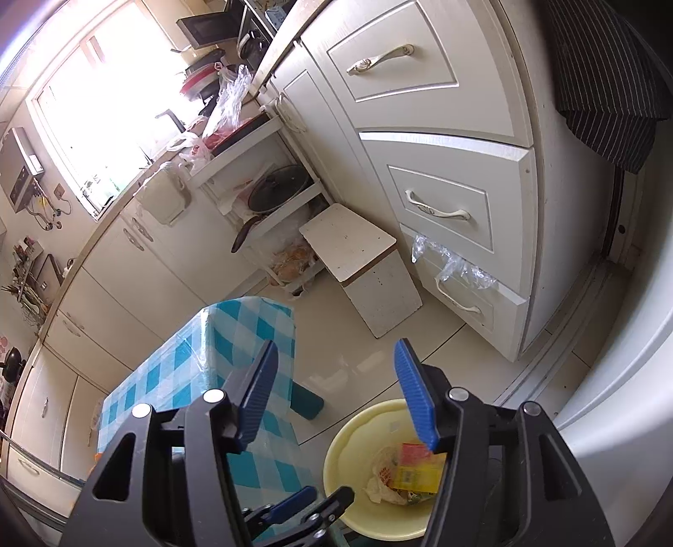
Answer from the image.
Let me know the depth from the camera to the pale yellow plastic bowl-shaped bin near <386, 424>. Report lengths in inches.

14.6 inches.

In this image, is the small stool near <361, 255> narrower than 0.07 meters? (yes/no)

No.

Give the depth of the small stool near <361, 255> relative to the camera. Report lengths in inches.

24.4 inches.

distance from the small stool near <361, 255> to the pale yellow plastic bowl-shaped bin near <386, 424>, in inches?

15.2 inches.

